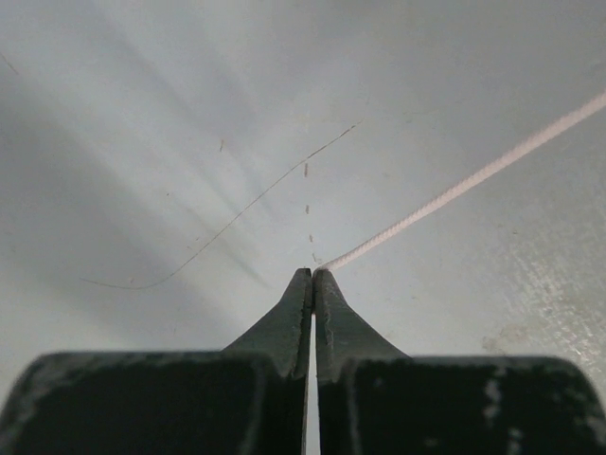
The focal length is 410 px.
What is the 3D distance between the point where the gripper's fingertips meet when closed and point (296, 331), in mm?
61

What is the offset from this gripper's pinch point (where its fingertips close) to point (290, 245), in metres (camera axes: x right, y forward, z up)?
(-0.010, 0.051, 0.009)

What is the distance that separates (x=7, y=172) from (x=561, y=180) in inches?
9.90

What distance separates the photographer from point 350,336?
84 mm

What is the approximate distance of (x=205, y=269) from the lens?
213mm

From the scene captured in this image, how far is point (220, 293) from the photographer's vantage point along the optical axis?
0.220 m

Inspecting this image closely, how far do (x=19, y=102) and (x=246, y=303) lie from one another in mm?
138

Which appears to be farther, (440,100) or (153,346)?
(153,346)

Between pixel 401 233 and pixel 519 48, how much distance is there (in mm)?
88

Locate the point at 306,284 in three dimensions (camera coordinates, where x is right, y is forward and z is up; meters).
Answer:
(0.001, 0.124, -0.017)

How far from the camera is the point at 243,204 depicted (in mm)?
191

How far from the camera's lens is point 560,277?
0.193 m

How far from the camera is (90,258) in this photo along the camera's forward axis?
0.713 feet

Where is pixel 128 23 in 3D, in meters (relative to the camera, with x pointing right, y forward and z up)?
(-0.066, 0.156, 0.077)

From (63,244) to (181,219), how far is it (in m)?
0.068

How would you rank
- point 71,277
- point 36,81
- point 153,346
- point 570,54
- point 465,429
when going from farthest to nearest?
point 153,346 > point 71,277 > point 36,81 > point 570,54 > point 465,429

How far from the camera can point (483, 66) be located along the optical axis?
150 millimetres

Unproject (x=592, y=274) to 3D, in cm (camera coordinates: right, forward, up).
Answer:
(14.1, 19.0, -2.3)

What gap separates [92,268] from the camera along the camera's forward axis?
22.1 cm

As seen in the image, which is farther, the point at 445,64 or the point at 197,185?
the point at 197,185

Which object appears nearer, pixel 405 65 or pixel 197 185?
pixel 405 65

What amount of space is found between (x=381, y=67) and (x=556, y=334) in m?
0.169

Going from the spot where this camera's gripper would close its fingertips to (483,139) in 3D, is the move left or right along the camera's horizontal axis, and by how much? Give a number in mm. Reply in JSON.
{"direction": "right", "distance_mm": 70}

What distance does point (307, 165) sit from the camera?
178 mm

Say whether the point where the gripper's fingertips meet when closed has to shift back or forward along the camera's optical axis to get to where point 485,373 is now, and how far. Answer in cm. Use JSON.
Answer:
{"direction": "back", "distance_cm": 11.7}

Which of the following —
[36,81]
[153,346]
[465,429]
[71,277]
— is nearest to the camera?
[465,429]

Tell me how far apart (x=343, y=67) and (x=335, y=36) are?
11 mm
